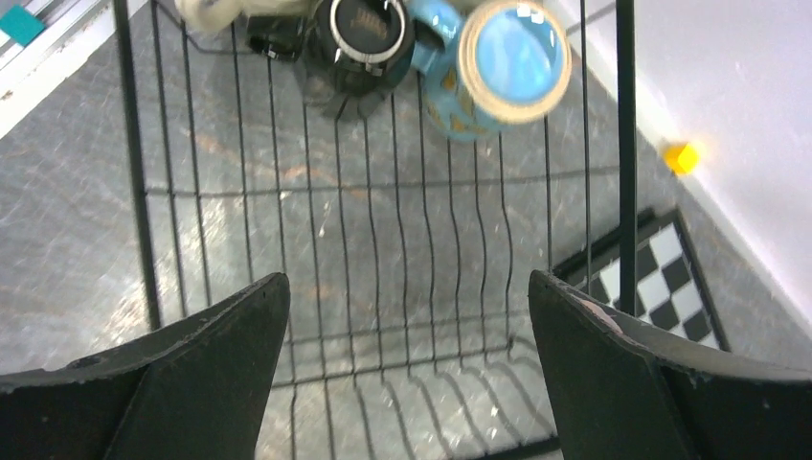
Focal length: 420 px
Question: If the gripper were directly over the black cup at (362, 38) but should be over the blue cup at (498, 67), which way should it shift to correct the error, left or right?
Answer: right

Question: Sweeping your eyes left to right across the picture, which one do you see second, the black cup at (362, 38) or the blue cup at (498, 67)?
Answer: the blue cup

